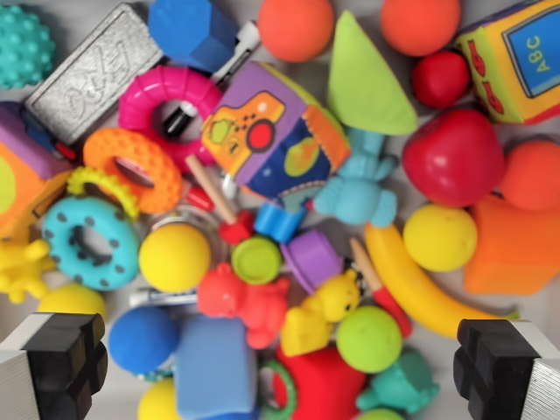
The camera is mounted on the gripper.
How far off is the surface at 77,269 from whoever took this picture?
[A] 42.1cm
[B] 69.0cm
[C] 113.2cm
A
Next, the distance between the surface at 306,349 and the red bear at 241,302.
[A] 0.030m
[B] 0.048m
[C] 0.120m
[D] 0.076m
D
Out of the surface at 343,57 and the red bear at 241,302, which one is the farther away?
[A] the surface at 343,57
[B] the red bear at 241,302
B
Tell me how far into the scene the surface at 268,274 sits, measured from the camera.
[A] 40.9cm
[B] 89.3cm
A
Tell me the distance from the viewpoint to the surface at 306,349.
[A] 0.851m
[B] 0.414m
B
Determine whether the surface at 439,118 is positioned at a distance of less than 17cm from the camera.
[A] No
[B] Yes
A
